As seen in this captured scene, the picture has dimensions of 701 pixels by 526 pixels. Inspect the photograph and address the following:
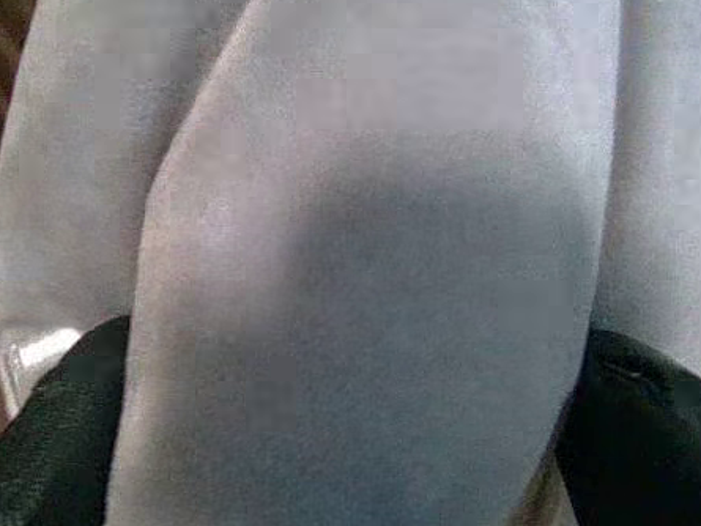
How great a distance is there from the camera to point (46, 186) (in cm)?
9.7

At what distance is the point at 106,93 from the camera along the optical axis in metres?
0.087

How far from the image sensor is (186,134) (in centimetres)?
7.6

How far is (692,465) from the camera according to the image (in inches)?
2.73

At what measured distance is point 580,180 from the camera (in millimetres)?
76

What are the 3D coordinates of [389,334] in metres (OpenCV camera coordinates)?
(0.004, 0.008, 0.072)

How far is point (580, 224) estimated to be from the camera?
3.05 inches

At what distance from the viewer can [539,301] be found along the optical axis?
0.255ft

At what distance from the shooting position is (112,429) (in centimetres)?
7.2

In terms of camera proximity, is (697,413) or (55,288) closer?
(697,413)

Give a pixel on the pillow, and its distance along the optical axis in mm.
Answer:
(342, 323), 71 mm

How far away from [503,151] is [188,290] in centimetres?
3.8

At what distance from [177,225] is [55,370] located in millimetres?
24

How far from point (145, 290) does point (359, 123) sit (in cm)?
3.2

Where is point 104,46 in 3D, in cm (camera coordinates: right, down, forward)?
(-3.3, -2.9, 8.6)

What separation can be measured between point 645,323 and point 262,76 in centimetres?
6.6

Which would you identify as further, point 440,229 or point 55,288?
point 55,288
